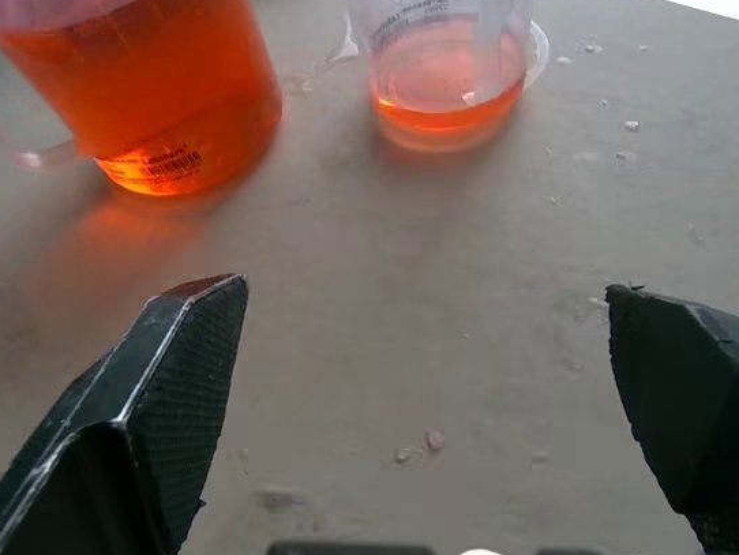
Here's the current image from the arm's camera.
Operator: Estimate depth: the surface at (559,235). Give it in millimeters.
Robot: 176 millimetres
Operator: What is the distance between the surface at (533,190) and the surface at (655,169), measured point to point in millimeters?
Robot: 42 millimetres
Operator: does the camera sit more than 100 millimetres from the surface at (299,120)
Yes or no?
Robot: yes
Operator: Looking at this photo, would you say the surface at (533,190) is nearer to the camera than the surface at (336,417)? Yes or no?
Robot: no
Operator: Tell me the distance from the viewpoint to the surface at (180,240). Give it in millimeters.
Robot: 199 millimetres
